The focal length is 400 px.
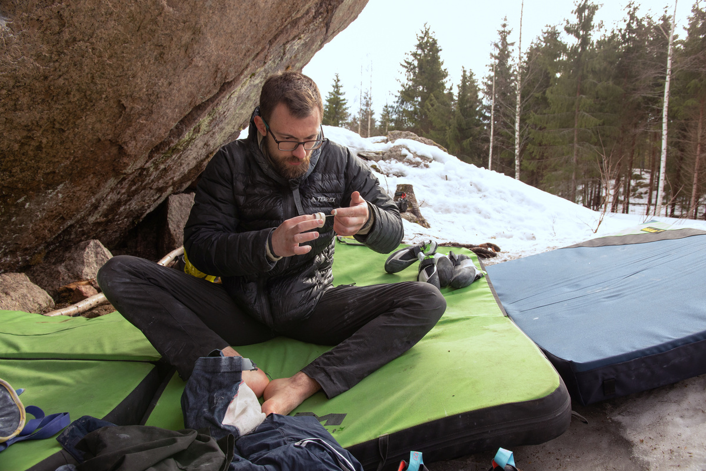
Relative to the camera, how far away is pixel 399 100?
72.5 feet

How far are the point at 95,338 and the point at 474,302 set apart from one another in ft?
7.17

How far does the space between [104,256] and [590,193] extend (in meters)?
19.2

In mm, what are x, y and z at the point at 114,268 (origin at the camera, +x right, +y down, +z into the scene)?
(-1032, 144, 1730)

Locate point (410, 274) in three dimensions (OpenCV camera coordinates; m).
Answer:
(0.46, 0.31, 3.14)

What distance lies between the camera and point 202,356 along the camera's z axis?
5.40ft

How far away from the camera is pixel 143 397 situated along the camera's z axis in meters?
1.66

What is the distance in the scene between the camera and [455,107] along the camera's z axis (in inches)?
774

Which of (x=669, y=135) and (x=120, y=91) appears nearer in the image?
(x=120, y=91)

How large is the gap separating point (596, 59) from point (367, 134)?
13312 millimetres

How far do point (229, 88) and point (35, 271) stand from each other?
6.84 ft

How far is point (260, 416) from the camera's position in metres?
1.38

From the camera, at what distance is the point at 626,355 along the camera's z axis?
1.69 metres

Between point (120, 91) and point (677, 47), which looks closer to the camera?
point (120, 91)

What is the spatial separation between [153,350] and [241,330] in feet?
1.43

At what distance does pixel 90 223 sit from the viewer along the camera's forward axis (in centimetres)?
327

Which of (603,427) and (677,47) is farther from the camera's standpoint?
(677,47)

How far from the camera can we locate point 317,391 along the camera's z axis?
1.64 m

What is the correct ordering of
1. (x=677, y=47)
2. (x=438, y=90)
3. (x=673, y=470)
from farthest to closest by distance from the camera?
(x=438, y=90)
(x=677, y=47)
(x=673, y=470)

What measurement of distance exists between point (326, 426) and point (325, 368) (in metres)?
0.25

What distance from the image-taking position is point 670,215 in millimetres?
15148

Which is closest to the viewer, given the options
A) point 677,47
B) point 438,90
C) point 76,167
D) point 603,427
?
point 603,427

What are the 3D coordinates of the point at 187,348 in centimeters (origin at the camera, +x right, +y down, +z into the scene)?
(-70, 48, 168)
